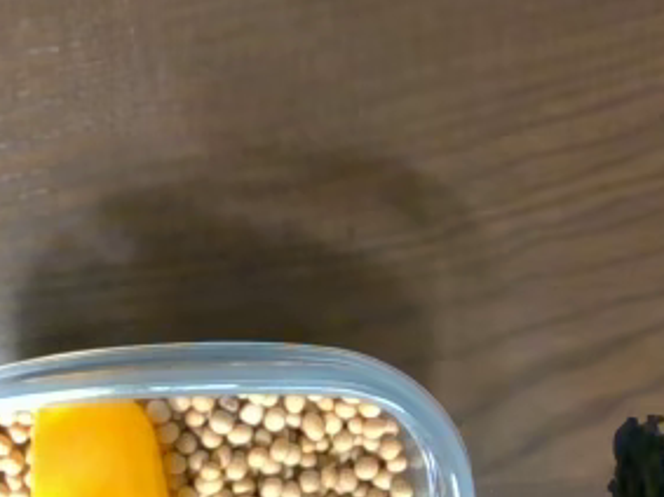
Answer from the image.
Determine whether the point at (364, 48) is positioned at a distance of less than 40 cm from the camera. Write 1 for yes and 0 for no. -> 1
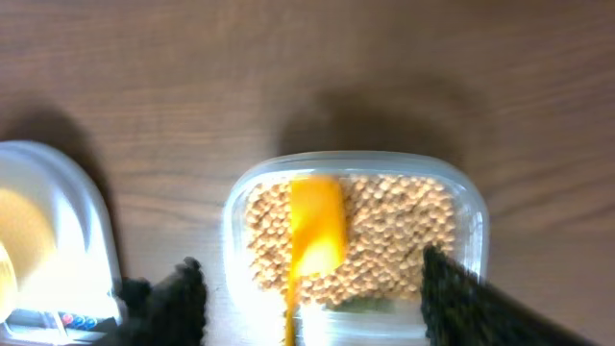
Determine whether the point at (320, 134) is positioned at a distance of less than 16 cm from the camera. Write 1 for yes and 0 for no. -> 0
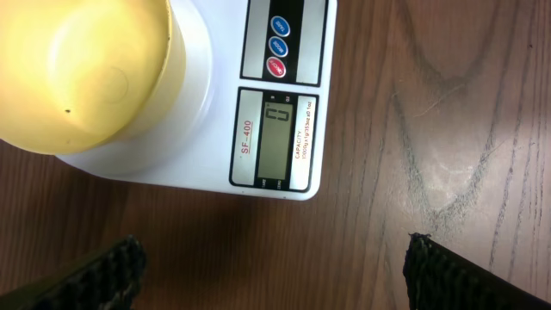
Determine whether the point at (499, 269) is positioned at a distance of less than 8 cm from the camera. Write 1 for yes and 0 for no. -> 0
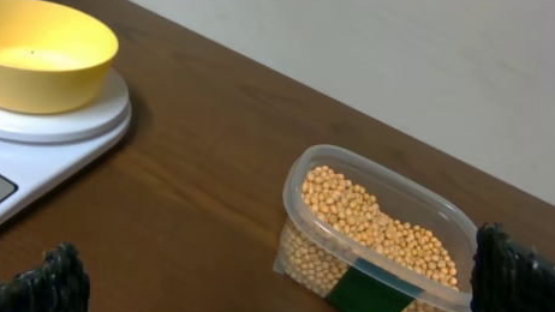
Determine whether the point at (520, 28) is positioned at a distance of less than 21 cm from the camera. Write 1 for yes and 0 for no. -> 0
